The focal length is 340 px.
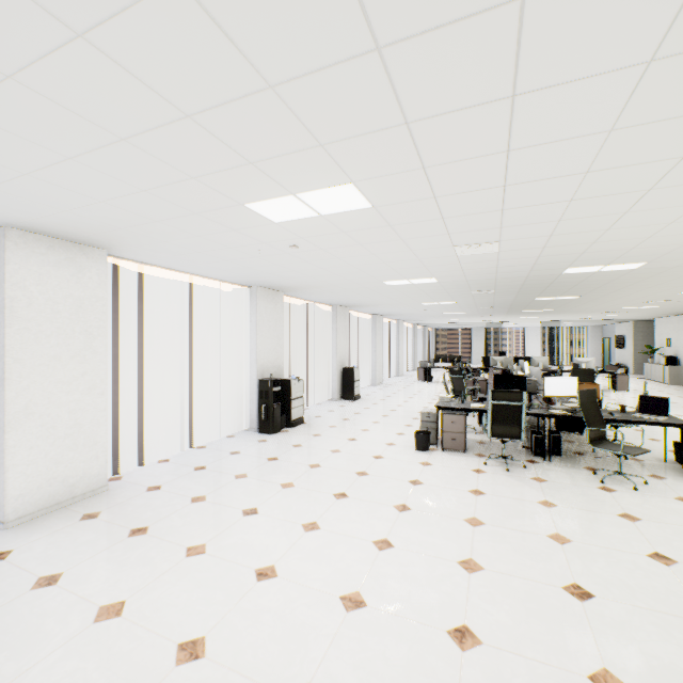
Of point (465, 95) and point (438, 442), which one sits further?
point (438, 442)

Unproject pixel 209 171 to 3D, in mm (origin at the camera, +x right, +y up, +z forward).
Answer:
(-885, 1143, 2293)

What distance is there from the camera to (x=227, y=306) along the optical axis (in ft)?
24.2

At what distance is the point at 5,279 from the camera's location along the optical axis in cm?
339

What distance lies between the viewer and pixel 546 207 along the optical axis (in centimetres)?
291

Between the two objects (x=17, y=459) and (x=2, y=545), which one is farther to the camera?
(x=17, y=459)

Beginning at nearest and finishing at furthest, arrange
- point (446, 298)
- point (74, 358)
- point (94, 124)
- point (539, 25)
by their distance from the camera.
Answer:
point (539, 25) < point (94, 124) < point (74, 358) < point (446, 298)

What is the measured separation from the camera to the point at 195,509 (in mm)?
3781

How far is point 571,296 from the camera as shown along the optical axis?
8609 mm

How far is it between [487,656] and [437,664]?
1.03 ft

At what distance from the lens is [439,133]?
6.17ft

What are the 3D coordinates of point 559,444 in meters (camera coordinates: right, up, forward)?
(3.53, -1.66, 5.52)

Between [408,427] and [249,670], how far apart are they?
19.1ft

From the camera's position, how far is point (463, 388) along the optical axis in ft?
27.7

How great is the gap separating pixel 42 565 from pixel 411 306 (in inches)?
399

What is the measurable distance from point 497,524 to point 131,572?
11.0 feet

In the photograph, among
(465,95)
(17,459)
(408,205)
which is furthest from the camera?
(17,459)

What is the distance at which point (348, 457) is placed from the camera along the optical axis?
18.0ft

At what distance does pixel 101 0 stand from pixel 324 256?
351cm

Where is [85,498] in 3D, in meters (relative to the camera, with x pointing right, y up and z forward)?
(-3.02, -1.86, 4.04)

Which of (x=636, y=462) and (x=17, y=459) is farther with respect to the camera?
(x=636, y=462)

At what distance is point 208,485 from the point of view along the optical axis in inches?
174

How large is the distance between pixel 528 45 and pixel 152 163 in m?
2.13
